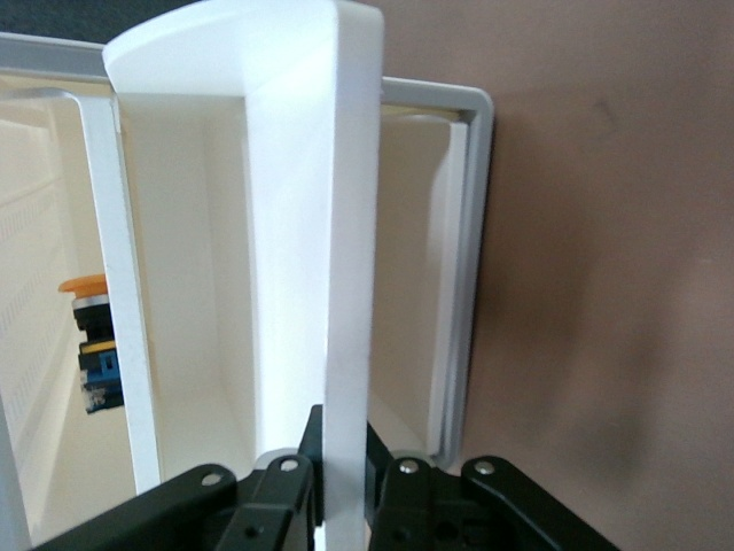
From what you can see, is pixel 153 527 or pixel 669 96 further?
pixel 669 96

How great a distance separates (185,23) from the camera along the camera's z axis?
0.474ft

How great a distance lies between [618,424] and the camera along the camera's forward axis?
8.89 inches

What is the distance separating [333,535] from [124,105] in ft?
0.708

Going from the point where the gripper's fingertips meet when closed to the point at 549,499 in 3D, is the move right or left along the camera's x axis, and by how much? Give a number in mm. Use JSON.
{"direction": "right", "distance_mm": 50}

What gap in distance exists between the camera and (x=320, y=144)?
0.159m

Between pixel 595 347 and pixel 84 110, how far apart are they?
0.881 feet

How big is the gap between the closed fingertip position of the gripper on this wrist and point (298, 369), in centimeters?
5.1

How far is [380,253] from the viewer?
1.189 ft

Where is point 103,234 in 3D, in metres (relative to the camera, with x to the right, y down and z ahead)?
(-0.122, -0.021, 0.201)

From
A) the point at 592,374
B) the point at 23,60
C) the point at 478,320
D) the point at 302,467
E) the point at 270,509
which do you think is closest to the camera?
the point at 270,509

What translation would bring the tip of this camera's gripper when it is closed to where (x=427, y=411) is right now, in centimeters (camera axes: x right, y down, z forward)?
(5.4, 3.8, 17.6)

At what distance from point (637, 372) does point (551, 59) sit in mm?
173

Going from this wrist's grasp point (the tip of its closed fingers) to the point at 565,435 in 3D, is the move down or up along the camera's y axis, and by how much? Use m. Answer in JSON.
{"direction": "down", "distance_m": 0.028}

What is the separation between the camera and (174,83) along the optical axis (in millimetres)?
206

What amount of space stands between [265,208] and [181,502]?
0.146 meters

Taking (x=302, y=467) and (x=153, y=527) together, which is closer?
(x=153, y=527)

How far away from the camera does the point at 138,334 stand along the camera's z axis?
21.4cm

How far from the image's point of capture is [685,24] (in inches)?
7.28

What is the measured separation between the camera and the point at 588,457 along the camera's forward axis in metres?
0.243

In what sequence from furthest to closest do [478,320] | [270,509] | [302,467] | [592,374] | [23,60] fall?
1. [478,320]
2. [592,374]
3. [23,60]
4. [302,467]
5. [270,509]

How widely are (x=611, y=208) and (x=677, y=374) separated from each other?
0.083 meters

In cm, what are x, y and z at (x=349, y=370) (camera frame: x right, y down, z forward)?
(-0.6, 2.5, 12.4)

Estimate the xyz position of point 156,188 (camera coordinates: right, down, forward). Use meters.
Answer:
(-0.134, -0.057, 0.276)

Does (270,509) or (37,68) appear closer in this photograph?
(270,509)

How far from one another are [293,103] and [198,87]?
0.070 m

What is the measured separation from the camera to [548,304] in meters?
0.260
